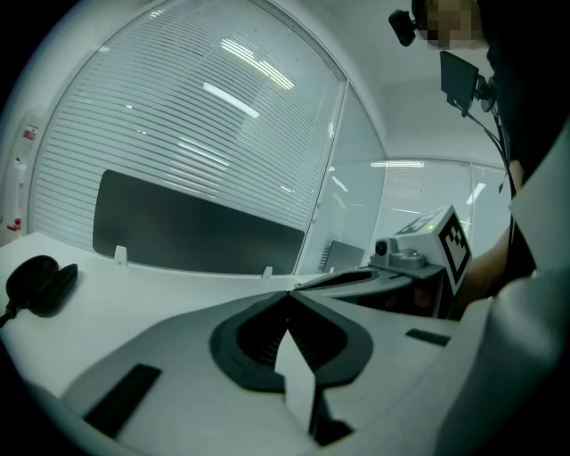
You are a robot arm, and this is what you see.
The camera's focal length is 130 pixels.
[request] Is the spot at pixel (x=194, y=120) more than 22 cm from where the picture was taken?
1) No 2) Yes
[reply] 2
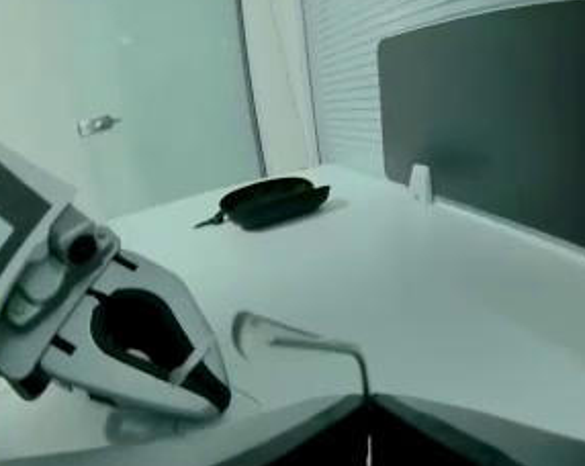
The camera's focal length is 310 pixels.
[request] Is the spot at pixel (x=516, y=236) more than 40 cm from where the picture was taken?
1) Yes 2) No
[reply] 2
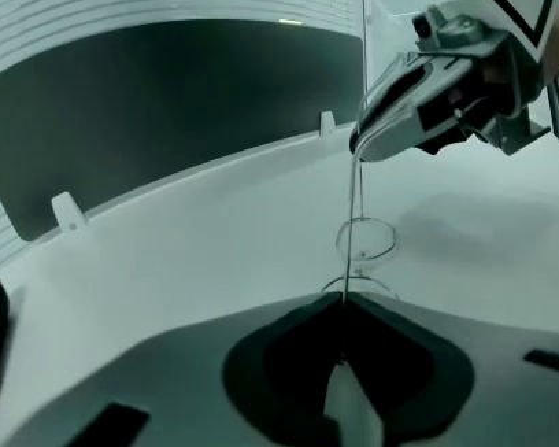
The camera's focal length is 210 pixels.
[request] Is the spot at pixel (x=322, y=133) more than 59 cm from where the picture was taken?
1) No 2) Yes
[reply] 1
